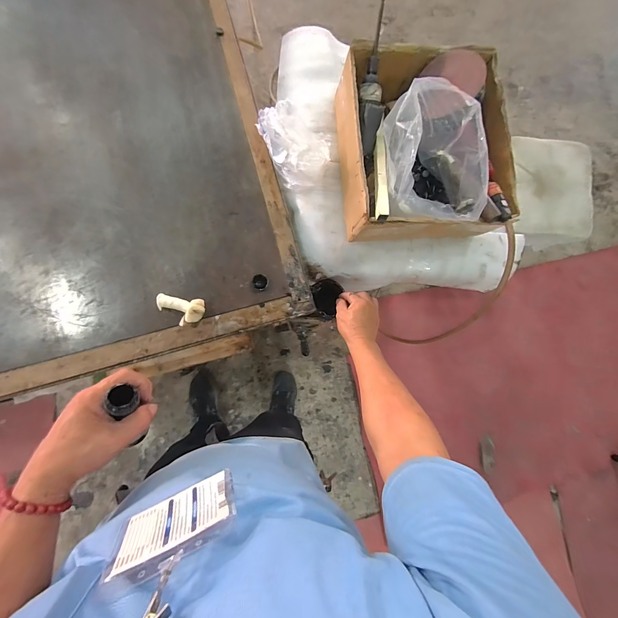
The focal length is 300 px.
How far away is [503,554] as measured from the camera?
0.205 metres

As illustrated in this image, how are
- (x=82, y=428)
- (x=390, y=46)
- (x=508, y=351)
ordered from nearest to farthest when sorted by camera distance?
(x=82, y=428), (x=390, y=46), (x=508, y=351)

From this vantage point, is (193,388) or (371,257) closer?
(371,257)

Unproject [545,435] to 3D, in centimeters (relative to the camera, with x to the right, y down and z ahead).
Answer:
(106.6, 57.3, 136.8)

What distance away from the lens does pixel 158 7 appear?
60.4cm

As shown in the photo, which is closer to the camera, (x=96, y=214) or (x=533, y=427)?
(x=96, y=214)

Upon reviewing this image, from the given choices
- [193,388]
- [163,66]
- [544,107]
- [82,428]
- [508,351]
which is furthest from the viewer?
[544,107]

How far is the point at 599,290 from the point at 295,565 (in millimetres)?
1848

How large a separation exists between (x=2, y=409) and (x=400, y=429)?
1.451 metres

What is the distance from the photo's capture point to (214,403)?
119.1 centimetres

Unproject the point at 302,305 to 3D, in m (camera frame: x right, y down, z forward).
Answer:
(-0.013, -0.006, 0.591)

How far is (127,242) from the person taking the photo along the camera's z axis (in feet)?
1.824

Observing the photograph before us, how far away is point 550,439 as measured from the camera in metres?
1.377

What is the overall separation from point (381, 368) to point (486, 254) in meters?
0.383

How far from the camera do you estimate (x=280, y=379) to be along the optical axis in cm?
120.2

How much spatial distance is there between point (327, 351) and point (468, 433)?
0.747 metres

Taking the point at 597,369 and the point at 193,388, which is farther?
the point at 597,369

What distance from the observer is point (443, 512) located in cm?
23.8

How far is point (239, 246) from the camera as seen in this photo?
0.576 metres

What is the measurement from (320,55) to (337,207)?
34.6cm

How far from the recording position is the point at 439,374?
1406 millimetres

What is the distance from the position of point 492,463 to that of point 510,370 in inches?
16.07

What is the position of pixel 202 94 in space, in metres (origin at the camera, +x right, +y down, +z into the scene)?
(-0.208, -0.418, 0.591)
